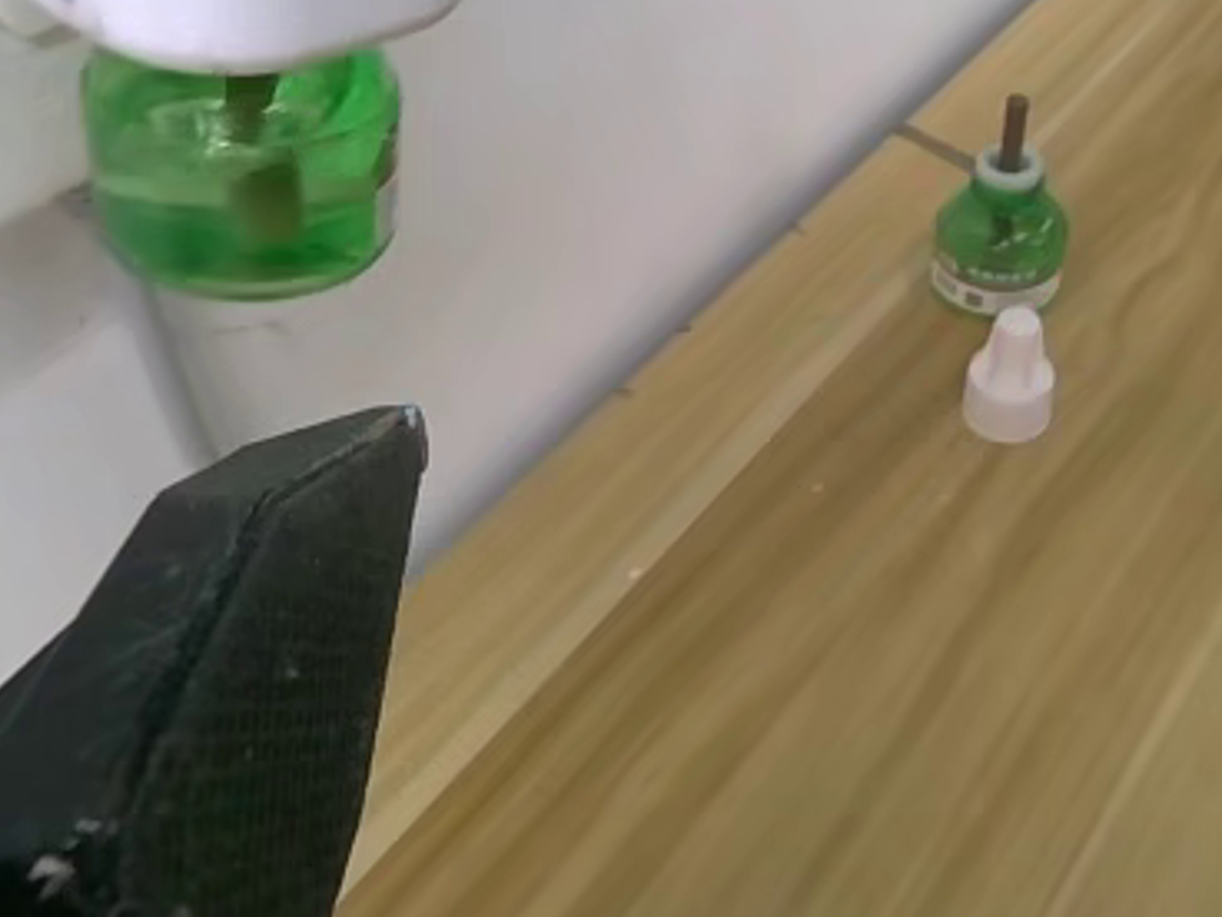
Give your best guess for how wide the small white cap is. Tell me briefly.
The real-world width of the small white cap is close to 2.6cm.

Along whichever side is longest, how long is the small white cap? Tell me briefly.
Measured end to end, the small white cap is approximately 3.9cm.

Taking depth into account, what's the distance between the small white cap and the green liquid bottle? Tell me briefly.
The distance separating the small white cap and the green liquid bottle is roughly 25.3cm.

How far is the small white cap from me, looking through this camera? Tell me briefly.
The small white cap lies at roughly 38.3cm from the camera.

